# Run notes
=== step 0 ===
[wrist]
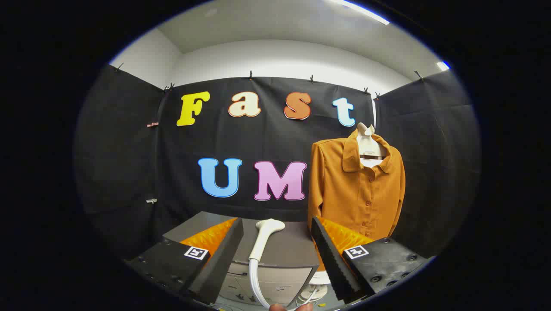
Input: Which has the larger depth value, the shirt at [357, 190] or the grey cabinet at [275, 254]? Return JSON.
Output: {"estimate": "shirt"}
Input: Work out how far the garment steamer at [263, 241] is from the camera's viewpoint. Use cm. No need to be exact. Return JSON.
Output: {"estimate_cm": 41}
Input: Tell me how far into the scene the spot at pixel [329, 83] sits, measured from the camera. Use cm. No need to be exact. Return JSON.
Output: {"estimate_cm": 102}
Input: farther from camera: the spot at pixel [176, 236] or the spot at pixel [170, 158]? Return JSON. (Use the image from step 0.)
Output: {"estimate": "spot at pixel [170, 158]"}
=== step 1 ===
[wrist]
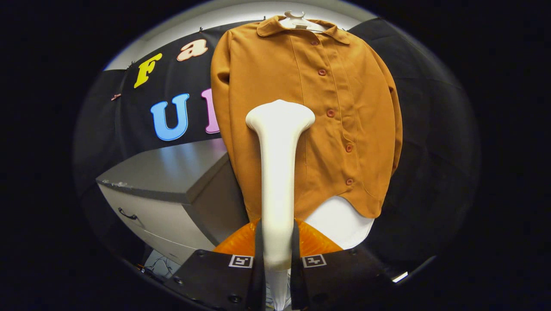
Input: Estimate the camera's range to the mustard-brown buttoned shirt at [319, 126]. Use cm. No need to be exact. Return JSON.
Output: {"estimate_cm": 25}
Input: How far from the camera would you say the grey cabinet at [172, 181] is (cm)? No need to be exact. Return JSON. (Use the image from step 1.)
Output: {"estimate_cm": 13}
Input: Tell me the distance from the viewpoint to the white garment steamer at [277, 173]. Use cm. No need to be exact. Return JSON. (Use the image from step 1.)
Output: {"estimate_cm": 14}
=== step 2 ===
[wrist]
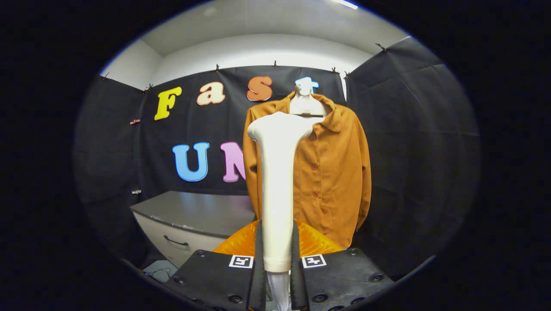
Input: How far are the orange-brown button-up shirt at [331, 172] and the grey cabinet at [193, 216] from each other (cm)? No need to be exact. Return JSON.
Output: {"estimate_cm": 50}
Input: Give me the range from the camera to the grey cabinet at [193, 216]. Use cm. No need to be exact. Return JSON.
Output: {"estimate_cm": 39}
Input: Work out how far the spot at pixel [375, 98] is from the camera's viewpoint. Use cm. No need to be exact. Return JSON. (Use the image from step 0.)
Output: {"estimate_cm": 105}
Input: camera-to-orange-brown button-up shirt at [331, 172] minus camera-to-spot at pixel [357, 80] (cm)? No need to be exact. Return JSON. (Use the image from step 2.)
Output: {"estimate_cm": -45}
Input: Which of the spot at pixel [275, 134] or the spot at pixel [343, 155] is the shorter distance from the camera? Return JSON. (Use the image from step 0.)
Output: {"estimate": "spot at pixel [343, 155]"}
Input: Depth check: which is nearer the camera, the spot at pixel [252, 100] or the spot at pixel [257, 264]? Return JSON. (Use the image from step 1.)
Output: {"estimate": "spot at pixel [257, 264]"}
